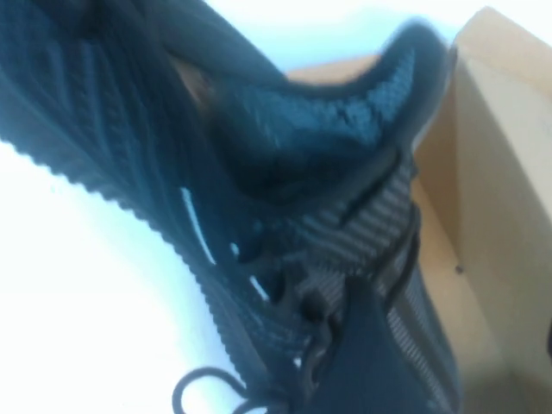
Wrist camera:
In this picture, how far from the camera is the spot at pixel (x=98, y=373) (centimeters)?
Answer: approximately 41.2 cm
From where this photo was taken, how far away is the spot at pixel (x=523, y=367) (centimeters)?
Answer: approximately 42.7 cm
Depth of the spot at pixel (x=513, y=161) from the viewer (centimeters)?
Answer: approximately 38.9 cm
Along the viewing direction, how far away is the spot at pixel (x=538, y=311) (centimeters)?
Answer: approximately 39.6 cm
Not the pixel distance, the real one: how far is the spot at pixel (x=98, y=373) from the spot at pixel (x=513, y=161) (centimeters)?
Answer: approximately 35.7 cm
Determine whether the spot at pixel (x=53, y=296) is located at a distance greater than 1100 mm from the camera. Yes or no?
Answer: no
